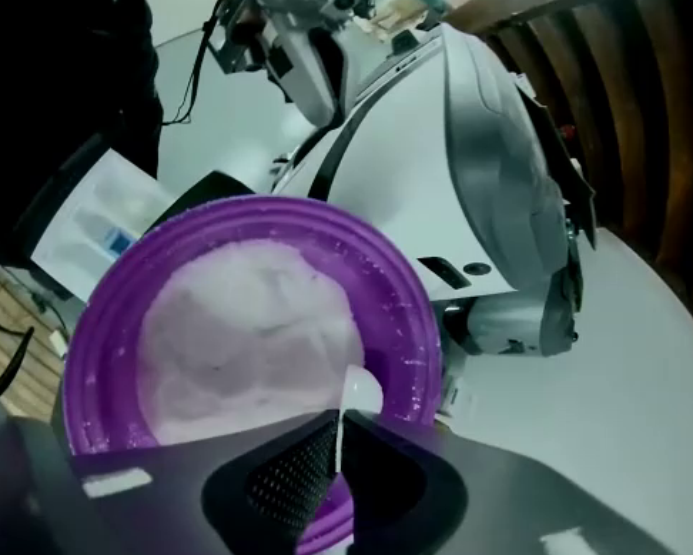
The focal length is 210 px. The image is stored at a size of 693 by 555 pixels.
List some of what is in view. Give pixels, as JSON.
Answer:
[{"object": "white scoop", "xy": [358, 394]}]

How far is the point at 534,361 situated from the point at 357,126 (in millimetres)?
1241

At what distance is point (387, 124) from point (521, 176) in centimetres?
22.2

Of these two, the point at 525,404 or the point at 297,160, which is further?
the point at 525,404

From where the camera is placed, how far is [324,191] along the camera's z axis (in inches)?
17.59

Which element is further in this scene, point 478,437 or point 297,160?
point 478,437

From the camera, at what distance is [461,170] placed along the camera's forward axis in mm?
250

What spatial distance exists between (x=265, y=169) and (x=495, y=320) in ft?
4.35

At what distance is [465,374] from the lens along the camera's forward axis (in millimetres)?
1138

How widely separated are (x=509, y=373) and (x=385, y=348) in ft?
4.08

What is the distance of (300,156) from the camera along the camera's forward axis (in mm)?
636

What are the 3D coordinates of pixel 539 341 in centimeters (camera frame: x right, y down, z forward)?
(75.2, 22.5, 64.4)

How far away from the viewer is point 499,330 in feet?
2.43

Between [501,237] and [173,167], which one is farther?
[173,167]

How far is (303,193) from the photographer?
511 millimetres

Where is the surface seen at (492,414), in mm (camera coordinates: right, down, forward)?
(825, 739, 916)

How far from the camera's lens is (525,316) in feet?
2.10

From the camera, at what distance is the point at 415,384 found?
121 mm
